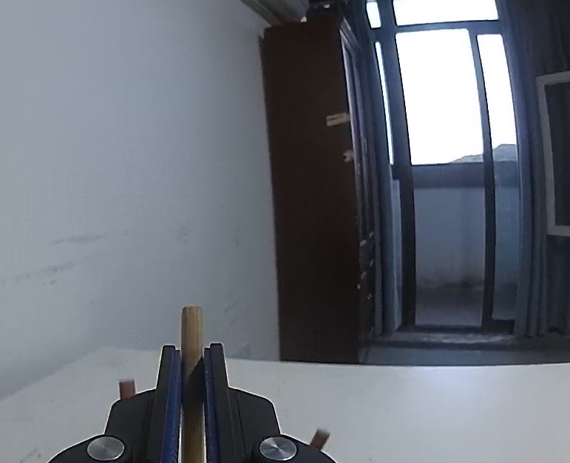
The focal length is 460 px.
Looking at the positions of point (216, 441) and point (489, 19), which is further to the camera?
point (489, 19)

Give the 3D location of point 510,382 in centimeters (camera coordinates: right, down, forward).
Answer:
(41.6, 25.8, 71.5)

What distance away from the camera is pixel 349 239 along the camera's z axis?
2.282m

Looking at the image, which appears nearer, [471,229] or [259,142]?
[259,142]

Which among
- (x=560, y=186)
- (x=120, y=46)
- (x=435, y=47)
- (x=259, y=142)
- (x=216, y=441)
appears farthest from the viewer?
(x=435, y=47)

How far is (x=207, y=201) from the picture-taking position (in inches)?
67.34

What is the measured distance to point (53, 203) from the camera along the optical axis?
97.3 cm

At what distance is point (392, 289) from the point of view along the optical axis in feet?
10.516

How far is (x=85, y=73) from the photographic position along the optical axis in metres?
1.077

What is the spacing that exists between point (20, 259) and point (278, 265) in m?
1.645

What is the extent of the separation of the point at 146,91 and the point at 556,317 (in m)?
2.865

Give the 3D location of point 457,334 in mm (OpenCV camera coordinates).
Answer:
(1260, 704, 3043)

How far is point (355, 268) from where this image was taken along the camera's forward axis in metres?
2.288

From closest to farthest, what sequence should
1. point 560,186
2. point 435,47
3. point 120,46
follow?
point 120,46, point 560,186, point 435,47

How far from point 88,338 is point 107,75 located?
73.2 centimetres

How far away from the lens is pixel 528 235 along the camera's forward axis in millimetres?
2787

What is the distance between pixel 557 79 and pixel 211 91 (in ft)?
7.470

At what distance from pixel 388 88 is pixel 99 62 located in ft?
8.007

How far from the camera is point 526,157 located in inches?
108.34

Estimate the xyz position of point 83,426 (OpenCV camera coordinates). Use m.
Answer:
(-0.315, 0.317, 0.634)

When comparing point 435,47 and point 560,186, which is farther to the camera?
point 435,47

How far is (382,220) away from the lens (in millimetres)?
3107

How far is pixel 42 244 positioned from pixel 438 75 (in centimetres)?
293.8
